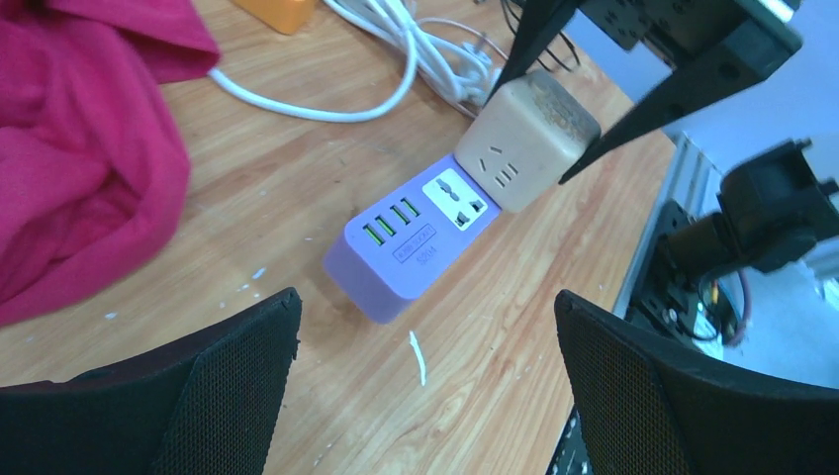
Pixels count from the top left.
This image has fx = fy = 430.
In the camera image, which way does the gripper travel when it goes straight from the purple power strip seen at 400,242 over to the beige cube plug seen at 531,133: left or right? right
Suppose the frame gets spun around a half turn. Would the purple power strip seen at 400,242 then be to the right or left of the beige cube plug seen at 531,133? right
